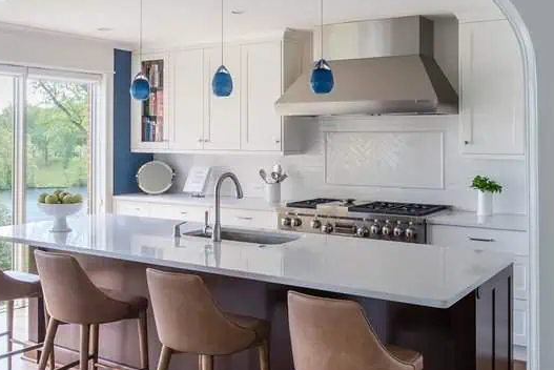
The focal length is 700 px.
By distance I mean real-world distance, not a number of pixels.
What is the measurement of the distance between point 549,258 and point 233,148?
506 centimetres

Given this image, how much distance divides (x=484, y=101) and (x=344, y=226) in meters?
1.35

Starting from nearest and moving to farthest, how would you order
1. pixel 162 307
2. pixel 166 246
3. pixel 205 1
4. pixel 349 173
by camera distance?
pixel 162 307
pixel 166 246
pixel 205 1
pixel 349 173

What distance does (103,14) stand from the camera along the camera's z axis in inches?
205

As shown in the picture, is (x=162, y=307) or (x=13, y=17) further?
(x=13, y=17)

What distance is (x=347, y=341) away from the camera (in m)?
2.43

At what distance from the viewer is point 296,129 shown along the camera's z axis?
6188 millimetres

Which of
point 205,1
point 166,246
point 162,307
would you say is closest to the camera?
point 162,307

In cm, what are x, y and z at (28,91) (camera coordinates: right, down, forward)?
(-215, -81, 589)

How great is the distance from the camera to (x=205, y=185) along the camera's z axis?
6.81m

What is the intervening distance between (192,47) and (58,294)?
12.0 feet

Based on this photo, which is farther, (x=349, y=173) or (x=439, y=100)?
(x=349, y=173)

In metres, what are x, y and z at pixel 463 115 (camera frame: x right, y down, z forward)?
(1.35, -0.51, 5.22)

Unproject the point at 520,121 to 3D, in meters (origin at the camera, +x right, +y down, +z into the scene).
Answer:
(1.67, -0.44, 4.94)

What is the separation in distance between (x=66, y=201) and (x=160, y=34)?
2585 millimetres

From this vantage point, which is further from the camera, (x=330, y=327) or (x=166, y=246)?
(x=166, y=246)

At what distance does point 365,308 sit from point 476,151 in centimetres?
236

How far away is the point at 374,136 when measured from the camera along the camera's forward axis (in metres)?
5.97

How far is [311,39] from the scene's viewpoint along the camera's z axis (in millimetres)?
6171

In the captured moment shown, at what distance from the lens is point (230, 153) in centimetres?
637

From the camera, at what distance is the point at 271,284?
11.2ft

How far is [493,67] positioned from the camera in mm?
5059

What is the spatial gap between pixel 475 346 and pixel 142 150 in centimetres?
461
